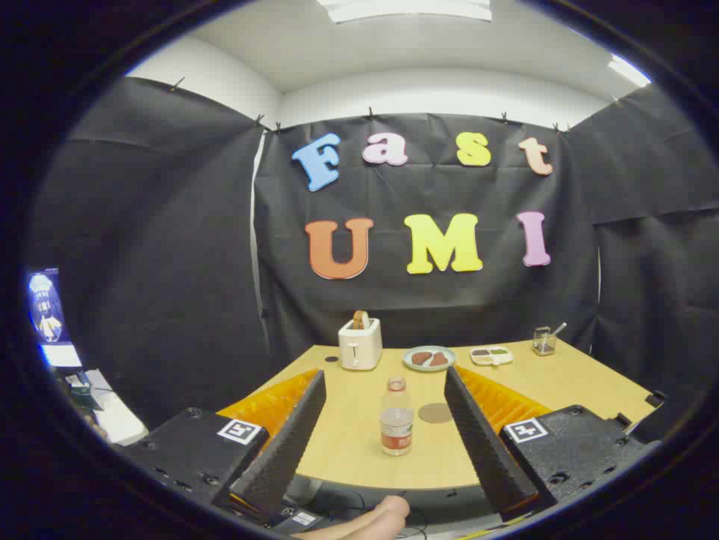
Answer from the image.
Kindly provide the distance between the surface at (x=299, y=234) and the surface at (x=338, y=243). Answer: 8.6 inches
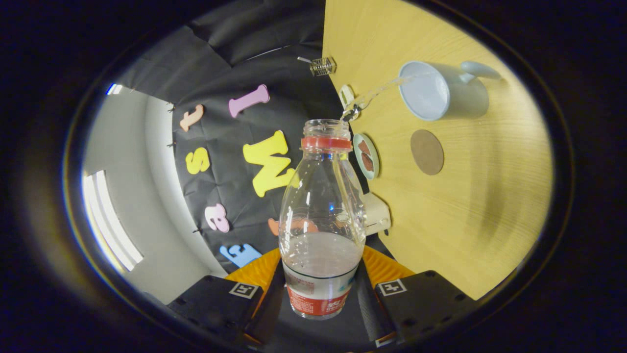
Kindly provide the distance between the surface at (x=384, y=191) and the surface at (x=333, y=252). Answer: 21.8 inches
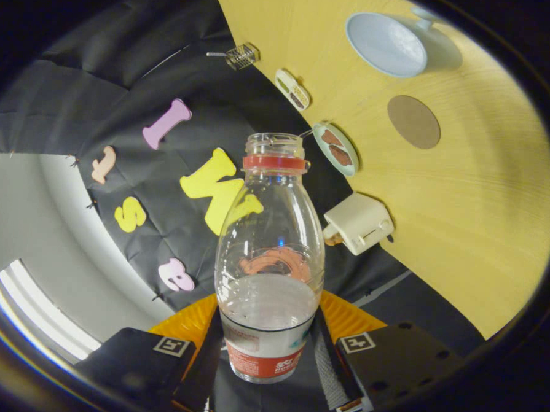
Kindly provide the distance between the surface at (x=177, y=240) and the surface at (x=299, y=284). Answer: 41.9 inches
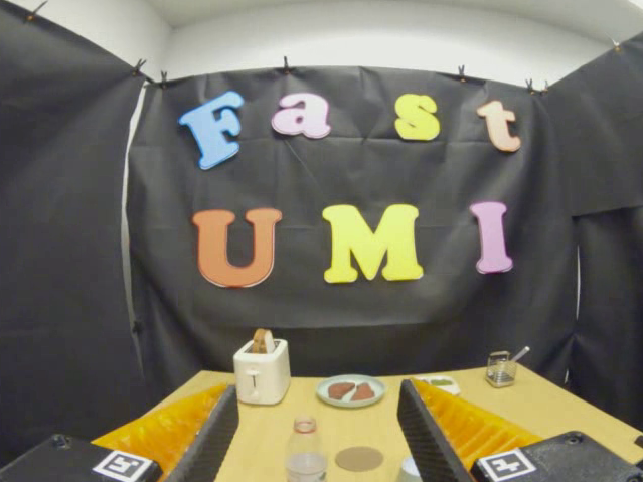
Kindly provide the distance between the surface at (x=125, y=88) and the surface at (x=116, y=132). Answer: 10.1 inches
